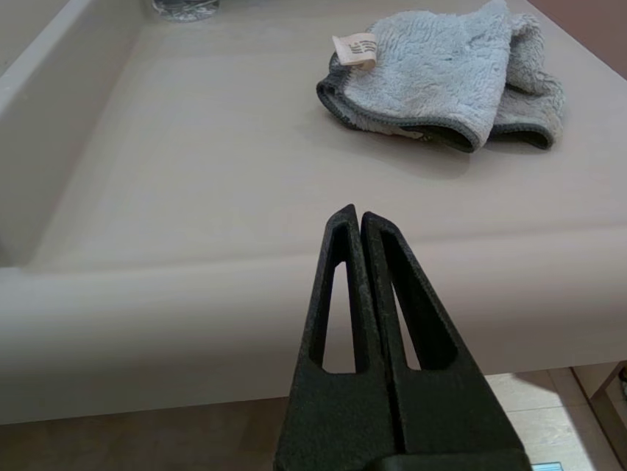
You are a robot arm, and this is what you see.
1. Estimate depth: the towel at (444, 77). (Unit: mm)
263mm
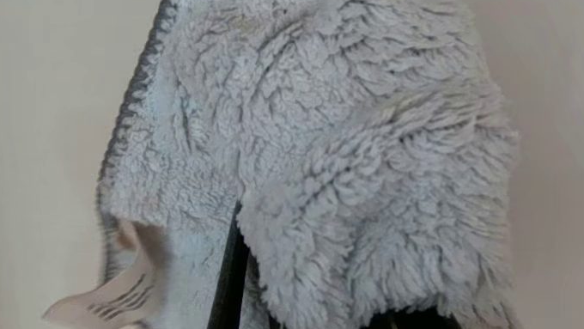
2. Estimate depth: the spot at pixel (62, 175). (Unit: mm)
210mm
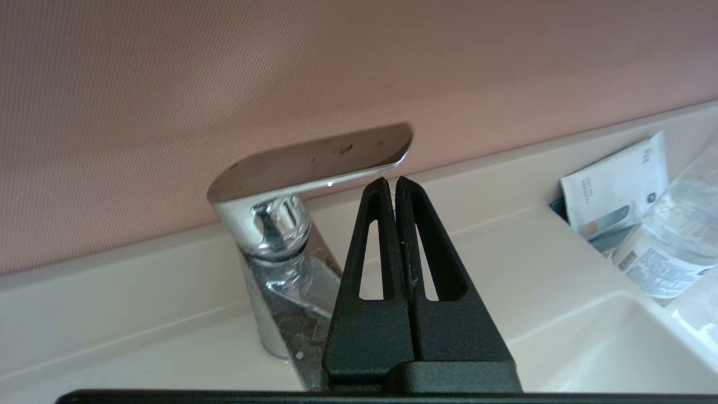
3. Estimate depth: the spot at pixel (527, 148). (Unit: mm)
342mm
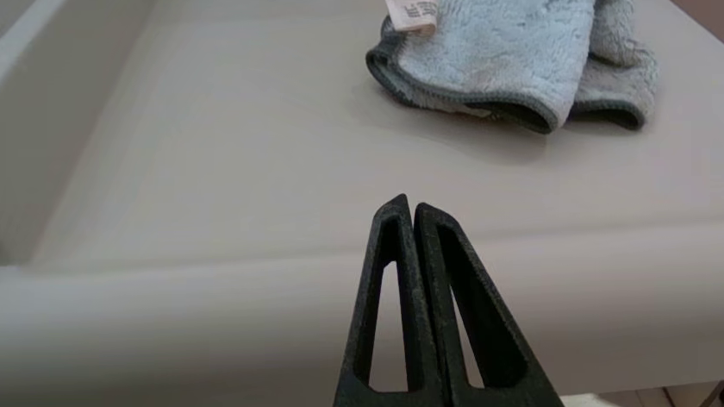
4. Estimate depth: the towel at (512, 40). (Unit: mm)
268mm
